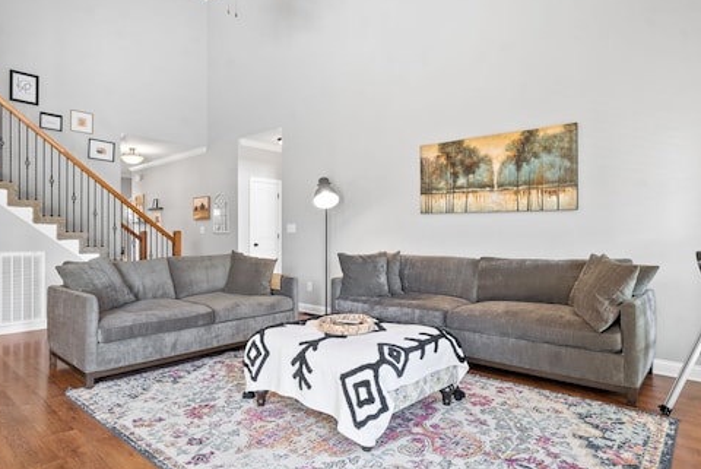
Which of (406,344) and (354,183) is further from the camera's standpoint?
(354,183)

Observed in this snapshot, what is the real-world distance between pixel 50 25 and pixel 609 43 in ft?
21.1

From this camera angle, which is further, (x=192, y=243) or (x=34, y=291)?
(x=192, y=243)

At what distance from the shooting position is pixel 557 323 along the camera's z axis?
316cm

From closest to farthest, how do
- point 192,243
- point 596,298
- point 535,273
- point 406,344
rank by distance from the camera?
point 406,344
point 596,298
point 535,273
point 192,243

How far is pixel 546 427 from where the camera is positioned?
2.54m

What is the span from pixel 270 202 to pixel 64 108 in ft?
11.4

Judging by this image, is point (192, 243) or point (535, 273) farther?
point (192, 243)

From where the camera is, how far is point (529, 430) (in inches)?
97.9

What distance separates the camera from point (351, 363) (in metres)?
2.23

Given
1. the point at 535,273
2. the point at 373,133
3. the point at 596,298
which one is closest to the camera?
the point at 596,298

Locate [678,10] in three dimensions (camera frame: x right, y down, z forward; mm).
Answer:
(2407, -1659, 3520)

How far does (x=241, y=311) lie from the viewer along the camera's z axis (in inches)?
149

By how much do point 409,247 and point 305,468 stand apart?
3.19m

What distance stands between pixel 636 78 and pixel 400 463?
135 inches

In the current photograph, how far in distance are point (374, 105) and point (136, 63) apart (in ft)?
12.8

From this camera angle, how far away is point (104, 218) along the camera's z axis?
6104 mm

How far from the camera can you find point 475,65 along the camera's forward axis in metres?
4.47

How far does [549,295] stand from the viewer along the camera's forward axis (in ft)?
12.2

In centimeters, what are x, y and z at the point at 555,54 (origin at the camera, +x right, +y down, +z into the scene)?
(176, -157, 402)

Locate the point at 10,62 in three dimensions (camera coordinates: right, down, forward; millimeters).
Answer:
(-4292, -2179, 5084)

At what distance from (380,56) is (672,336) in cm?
384

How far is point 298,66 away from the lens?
19.1 feet
